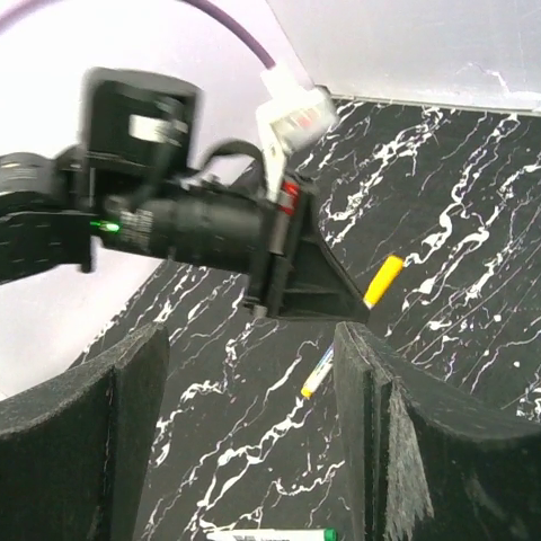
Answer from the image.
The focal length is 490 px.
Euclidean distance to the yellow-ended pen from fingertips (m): 0.241
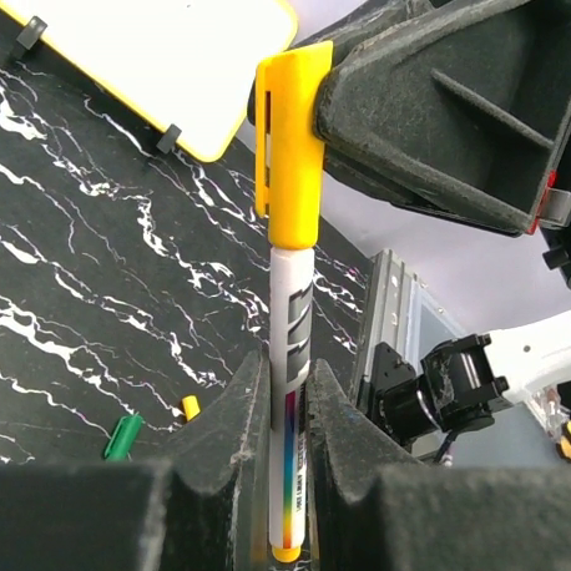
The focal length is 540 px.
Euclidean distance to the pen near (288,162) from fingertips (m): 0.062
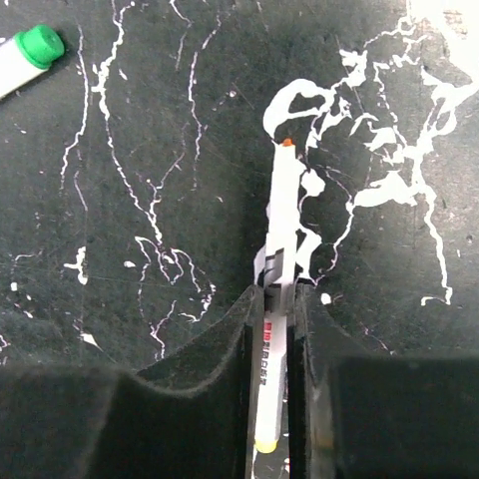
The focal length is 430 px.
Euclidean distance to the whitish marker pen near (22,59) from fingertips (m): 0.102
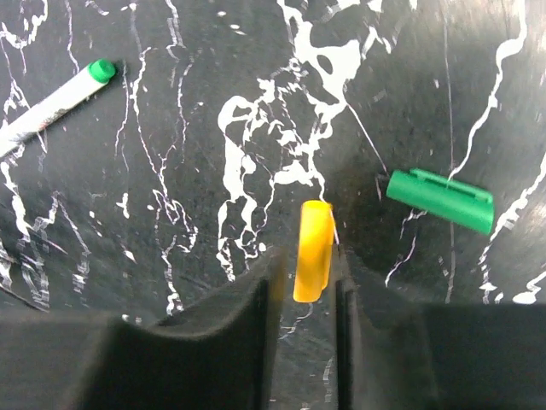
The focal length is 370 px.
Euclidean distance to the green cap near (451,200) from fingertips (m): 0.059
